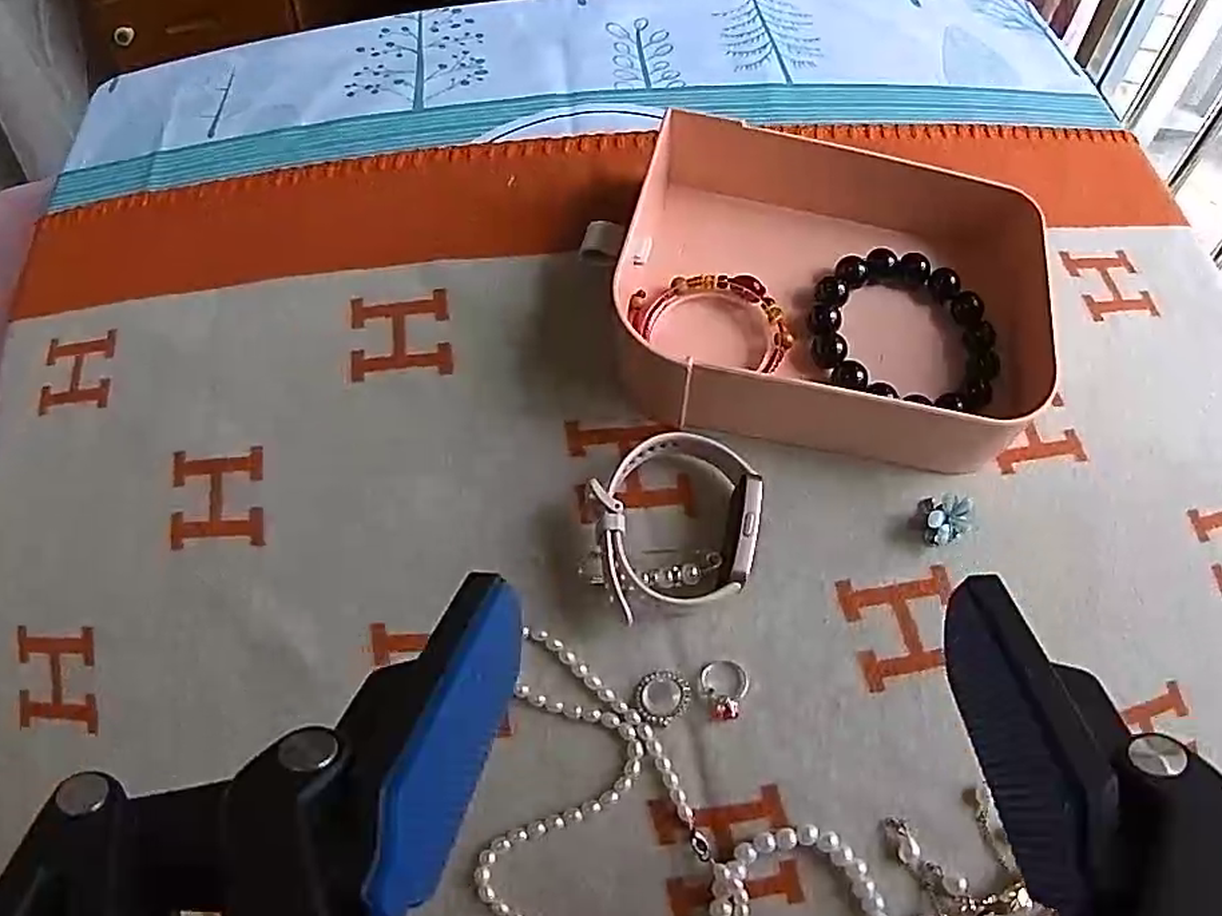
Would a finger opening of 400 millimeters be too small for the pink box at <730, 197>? nope
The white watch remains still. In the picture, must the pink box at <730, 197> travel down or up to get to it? down
